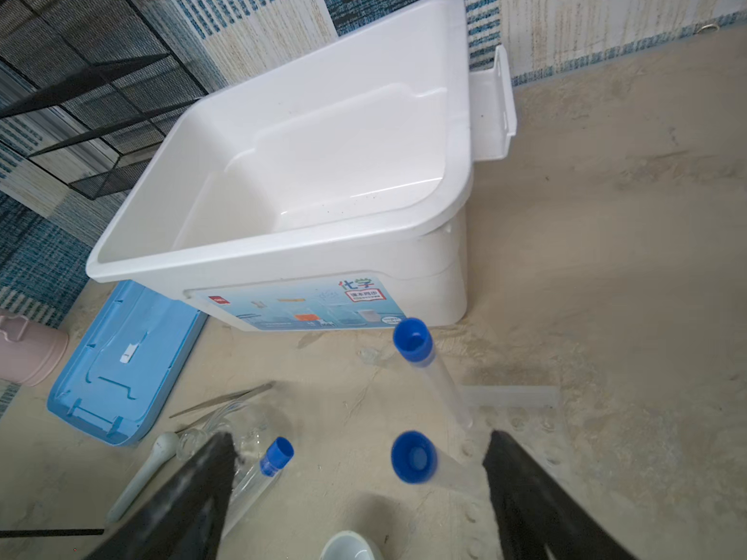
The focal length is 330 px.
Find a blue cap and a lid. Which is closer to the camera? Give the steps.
Blue cap: pixel (415, 460), depth ≈ 11.6 cm
Lid: pixel (280, 450), depth ≈ 21.0 cm
Comparison: 11.6 < 21.0
Answer: blue cap
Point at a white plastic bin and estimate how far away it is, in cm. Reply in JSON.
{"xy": [290, 218], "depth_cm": 47.8}
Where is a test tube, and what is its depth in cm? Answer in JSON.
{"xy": [412, 338], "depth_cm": 14.2}
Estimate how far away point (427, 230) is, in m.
0.158
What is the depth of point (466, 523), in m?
0.228
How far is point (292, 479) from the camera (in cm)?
29.3
